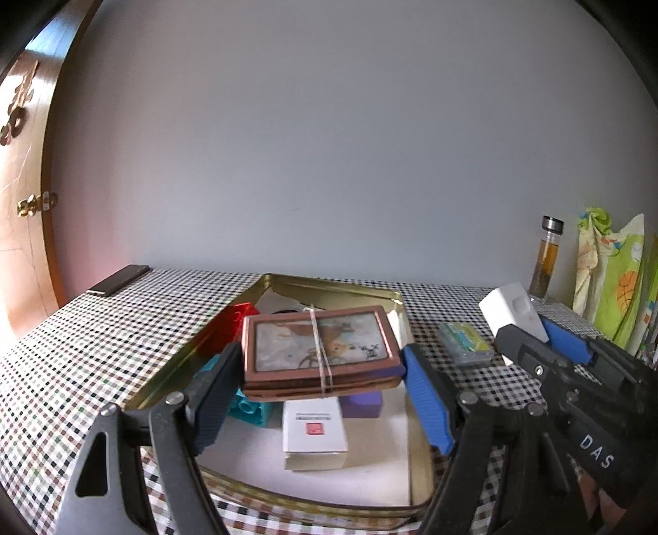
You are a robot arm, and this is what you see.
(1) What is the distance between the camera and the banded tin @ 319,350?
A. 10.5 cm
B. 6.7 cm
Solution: A. 10.5 cm
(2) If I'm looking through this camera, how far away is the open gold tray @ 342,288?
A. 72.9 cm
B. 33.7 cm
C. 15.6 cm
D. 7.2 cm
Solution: B. 33.7 cm
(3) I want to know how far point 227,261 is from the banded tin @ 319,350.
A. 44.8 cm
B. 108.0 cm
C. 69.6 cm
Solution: A. 44.8 cm
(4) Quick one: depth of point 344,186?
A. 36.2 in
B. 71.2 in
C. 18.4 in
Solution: C. 18.4 in
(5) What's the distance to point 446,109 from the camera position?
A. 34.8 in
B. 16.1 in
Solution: B. 16.1 in
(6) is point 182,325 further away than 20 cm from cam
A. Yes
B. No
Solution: A. Yes
